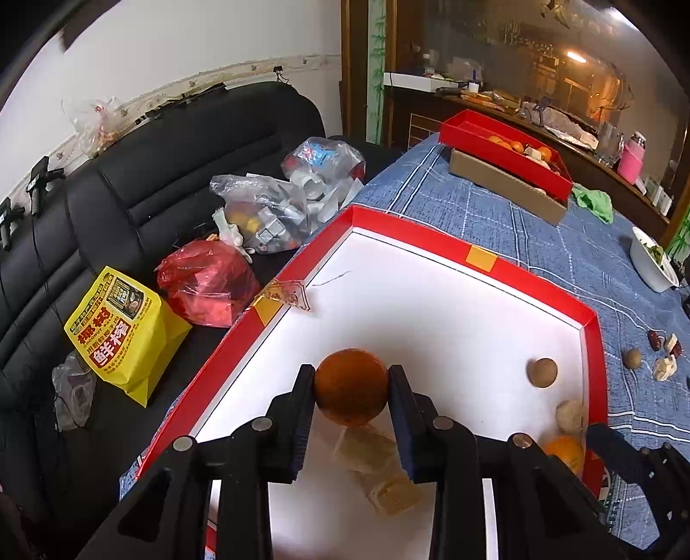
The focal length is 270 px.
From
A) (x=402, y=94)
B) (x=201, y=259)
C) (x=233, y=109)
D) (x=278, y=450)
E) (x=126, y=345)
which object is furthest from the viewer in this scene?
(x=402, y=94)

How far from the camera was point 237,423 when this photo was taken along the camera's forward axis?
5.10 inches

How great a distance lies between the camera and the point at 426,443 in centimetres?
6.9

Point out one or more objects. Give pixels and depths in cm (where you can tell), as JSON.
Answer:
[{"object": "black sofa", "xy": [128, 194]}, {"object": "brown round fruit", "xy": [543, 372], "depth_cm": 13.8}, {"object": "dark orange", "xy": [351, 386], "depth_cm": 10.0}, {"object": "white floor", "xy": [431, 316], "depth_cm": 18.9}]

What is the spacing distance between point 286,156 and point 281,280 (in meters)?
0.830

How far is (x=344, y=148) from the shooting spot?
82.7 cm

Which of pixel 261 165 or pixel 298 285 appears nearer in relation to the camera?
pixel 298 285

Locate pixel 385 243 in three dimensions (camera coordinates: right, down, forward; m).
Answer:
(0.037, -0.034, 0.245)

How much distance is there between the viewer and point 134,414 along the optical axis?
388 mm

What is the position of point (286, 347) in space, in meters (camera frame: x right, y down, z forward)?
(-0.038, 0.043, 0.167)

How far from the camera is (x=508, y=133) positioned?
17.90 inches

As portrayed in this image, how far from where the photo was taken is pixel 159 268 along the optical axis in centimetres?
55.1

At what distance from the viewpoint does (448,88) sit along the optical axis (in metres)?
0.739

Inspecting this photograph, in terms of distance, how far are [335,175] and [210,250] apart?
0.451 m

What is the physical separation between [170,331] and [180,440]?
524 mm

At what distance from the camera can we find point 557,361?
6.36 inches

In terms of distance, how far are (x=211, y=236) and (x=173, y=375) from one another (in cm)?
40.7

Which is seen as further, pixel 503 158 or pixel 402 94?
pixel 402 94
